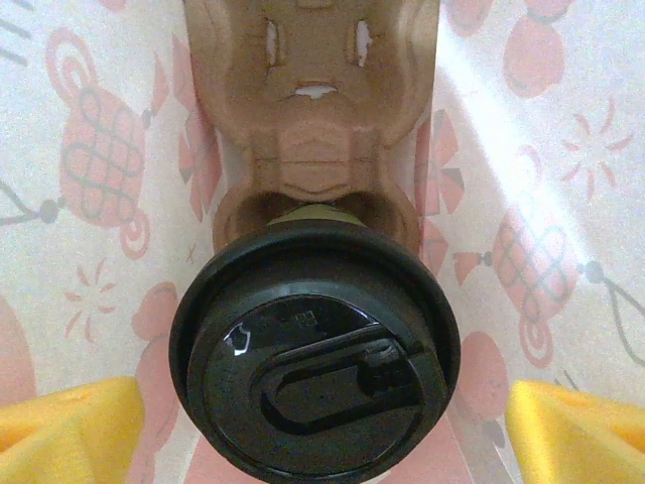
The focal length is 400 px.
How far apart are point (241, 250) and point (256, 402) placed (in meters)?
0.042

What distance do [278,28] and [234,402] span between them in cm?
17.1

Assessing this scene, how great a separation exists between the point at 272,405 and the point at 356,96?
15.5 cm

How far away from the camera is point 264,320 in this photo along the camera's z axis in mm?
100

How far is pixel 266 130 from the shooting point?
182 mm

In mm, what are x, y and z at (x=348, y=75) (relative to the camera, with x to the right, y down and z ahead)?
(13, -86, 201)

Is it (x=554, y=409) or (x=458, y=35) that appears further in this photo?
(x=458, y=35)

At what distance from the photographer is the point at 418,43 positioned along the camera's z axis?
0.172 m

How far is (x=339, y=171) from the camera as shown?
0.187m

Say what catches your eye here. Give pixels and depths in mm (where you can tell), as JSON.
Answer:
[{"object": "cardboard carrier", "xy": [312, 121]}, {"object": "takeout coffee", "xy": [314, 353], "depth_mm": 102}]

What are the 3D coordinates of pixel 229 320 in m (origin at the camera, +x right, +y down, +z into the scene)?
(-0.024, 0.019, 0.101)

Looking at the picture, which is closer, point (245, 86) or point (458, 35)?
point (458, 35)

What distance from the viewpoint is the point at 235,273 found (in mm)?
109

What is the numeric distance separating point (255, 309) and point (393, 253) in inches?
1.57

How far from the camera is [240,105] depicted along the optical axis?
0.183 meters

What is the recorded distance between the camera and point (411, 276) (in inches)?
4.39

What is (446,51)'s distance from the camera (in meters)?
0.162

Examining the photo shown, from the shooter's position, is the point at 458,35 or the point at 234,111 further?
the point at 234,111
